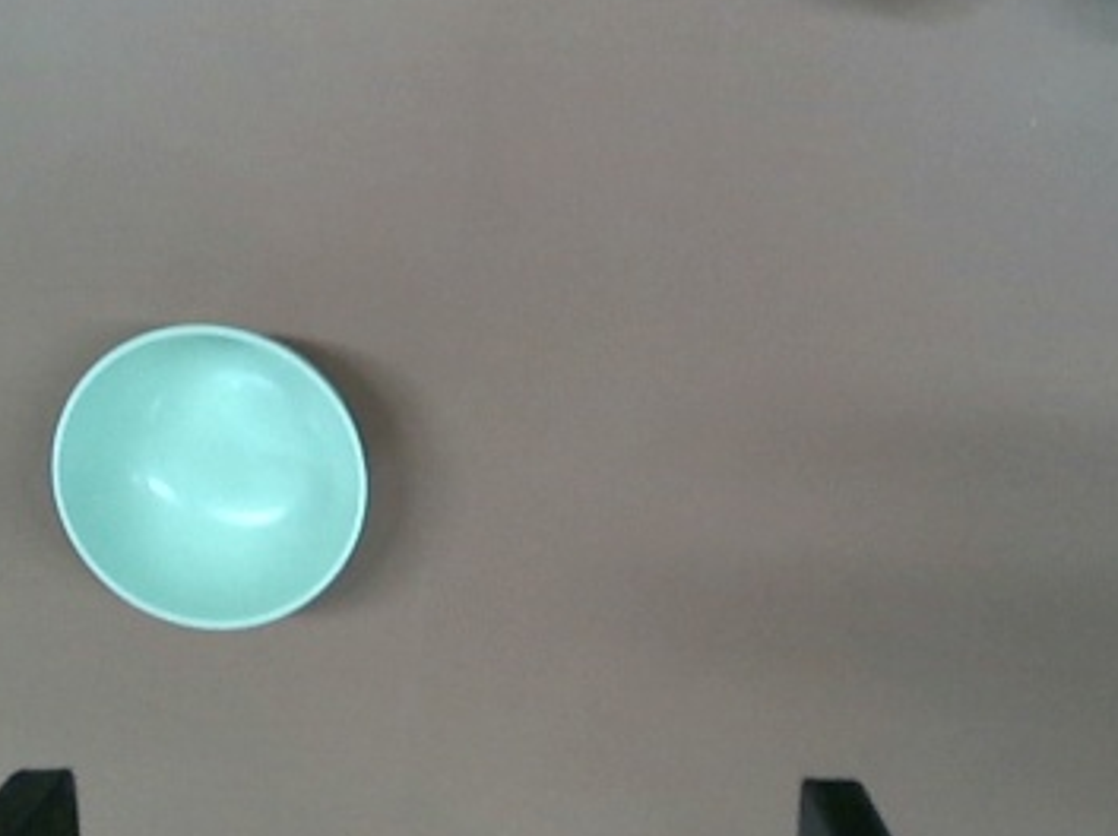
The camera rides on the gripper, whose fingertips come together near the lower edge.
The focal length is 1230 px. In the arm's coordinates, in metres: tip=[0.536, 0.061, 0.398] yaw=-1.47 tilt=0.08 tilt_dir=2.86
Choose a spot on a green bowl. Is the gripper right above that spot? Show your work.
Green bowl: pixel (210, 473)
Spot straight below the gripper: (525, 321)
Gap right in the picture ≈ -0.148 m
Gap up in the picture ≈ -0.070 m
Picture right, in the arm's axes = (cos(yaw), sin(yaw)) = (cos(-1.47), sin(-1.47)) = (0.101, -0.995)
Picture up, in the arm's axes = (-sin(yaw), cos(yaw)) = (0.995, 0.101)
Move = gap right × picture right + gap up × picture up = -0.148 × (0.101, -0.995) + (-0.070) × (0.995, 0.101) = (-0.085, 0.140) m
Target = tip + move = (0.536, 0.061) + (-0.085, 0.140) = (0.451, 0.201) m
Distance to move = √((-0.085)² + 0.140²) = 0.164 m
Lined up (within 0.02 m)? 0.164 ≥ 0.02, so no
